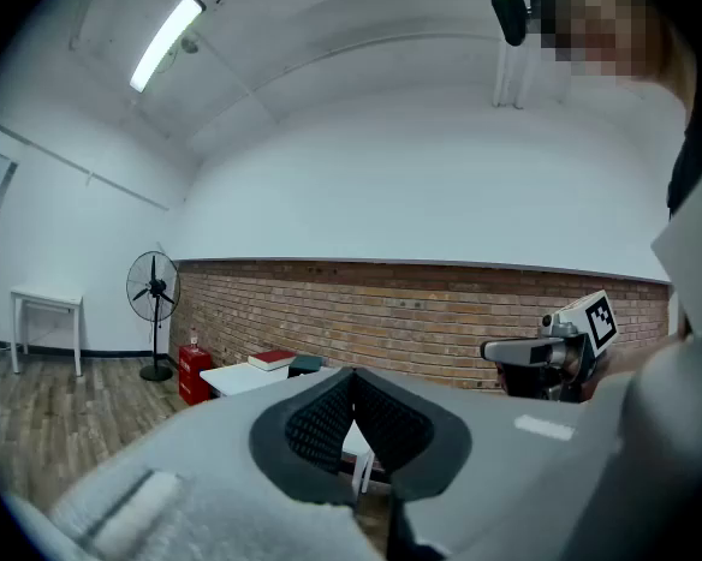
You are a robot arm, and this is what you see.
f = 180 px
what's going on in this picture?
it's a wide, fisheye view from a gripper in a room with a wood-look floor, white walls above a brick section, a standing fan, some small white tables and a person holding another device on the right.

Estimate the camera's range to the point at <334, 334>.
Roughly 111.2 cm.

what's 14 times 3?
14 times 3 is 42.

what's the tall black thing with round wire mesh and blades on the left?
that's a standing fan.

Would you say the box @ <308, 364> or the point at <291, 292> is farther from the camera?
The point at <291, 292> is deeper.

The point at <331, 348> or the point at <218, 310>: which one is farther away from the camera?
The point at <218, 310> is further away.

